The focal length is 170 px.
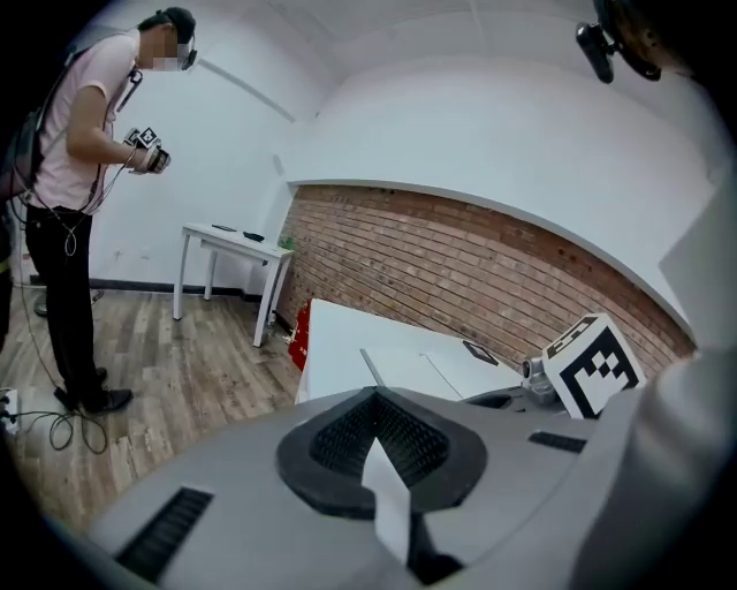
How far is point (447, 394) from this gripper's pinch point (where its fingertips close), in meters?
0.26

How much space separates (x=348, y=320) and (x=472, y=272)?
0.72 metres

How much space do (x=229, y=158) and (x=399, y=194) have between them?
1.64m

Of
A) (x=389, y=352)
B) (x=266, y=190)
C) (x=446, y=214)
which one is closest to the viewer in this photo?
(x=389, y=352)

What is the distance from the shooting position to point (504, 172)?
2.032 ft

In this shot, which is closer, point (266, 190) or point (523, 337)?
point (523, 337)

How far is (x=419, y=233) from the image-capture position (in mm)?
985

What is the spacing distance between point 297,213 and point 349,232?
80.0 centimetres

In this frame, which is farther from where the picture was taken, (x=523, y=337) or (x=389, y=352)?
(x=523, y=337)

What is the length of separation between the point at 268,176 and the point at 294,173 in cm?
28.1

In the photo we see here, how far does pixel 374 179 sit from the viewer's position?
3.282 feet

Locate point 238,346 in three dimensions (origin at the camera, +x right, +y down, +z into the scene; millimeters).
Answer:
(-980, 377, 1105)

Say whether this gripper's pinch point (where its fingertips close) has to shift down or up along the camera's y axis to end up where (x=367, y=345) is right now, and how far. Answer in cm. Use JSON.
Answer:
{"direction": "down", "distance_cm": 5.3}

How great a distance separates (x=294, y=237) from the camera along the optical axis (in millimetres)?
1628

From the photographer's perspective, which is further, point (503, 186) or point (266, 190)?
point (266, 190)

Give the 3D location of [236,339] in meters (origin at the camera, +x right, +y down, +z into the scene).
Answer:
(-1.043, 0.340, 1.156)

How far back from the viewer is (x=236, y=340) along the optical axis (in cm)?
115.0

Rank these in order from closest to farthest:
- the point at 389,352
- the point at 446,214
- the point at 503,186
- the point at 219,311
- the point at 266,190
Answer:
the point at 389,352, the point at 503,186, the point at 446,214, the point at 219,311, the point at 266,190

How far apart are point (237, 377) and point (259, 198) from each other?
1.69 metres

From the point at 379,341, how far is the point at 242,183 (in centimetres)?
199.8

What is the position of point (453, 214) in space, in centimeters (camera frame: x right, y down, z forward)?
(47.6, -46.4, 88.6)

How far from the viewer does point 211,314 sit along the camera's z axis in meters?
1.26

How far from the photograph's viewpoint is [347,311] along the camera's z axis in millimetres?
522

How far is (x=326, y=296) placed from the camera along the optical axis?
4.384ft

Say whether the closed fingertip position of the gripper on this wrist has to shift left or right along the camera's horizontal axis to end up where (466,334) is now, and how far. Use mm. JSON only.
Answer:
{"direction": "right", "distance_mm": 497}

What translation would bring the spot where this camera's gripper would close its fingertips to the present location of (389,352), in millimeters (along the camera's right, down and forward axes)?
(38, 72, 269)

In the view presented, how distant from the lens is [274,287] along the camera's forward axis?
1636 mm
